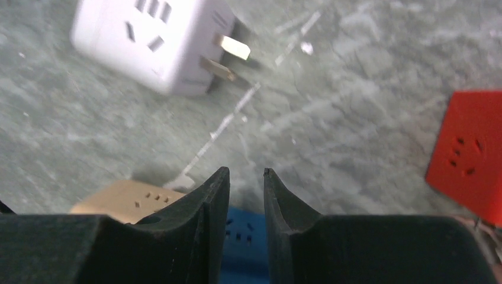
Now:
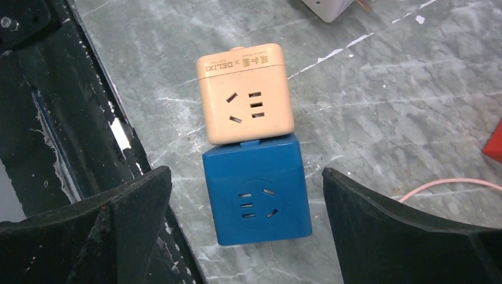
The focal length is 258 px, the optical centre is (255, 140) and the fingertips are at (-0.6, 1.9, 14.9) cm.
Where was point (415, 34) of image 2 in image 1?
[307, 68]
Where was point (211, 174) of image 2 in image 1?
out of view
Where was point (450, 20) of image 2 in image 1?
[342, 36]
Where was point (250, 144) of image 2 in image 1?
out of view
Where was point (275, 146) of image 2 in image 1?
out of view
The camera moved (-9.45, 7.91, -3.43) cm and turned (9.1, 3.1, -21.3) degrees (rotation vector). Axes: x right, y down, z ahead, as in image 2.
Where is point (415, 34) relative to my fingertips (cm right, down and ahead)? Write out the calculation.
In image 1: (307, 68)
Lens distortion: small
Without the rotation = (307, 68) rotated by (-9.1, -3.1, 21.3) degrees = (306, 130)
Parallax in x = 306 − 415 = -109 px
Pixels from centre = 306 − 255 = 51 px
Depth = (focal length × move right − pixels from centre × move ahead) ÷ parallax = (258 × (-9.45) − 51 × (-3.43)) ÷ (-109) = (-2438.1 − (-174.93)) ÷ (-109) = -2263.17 ÷ (-109) = 20.8 cm
Right of the camera ≈ 13.1 cm
Down from the camera ≈ -8.7 cm
Offset = (right, down, depth) − fingertips = (13.1, -8.7, 20.8) − (-0.6, 1.9, 14.9) = (13.7, -10.6, 5.9) cm
Between the fingers? no
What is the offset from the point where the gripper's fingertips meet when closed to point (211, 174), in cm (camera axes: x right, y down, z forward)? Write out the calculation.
In image 1: out of view, so can't triangulate
Estimated depth ≈ 15.3 cm
Right of the camera = (x − centre x) × depth ÷ focal length = (211 − 255) × 15.3 ÷ 258 = -2.6 cm
Down from the camera = (y − centre y) × depth ÷ focal length = (174 − 140) × 15.3 ÷ 258 = 2.0 cm
Offset = (right, down, depth) − fingertips = (-2.6, 2.0, 15.3) − (-0.6, 1.9, 14.9) = (-2.0, 0.1, 0.4) cm
Between the fingers? maybe
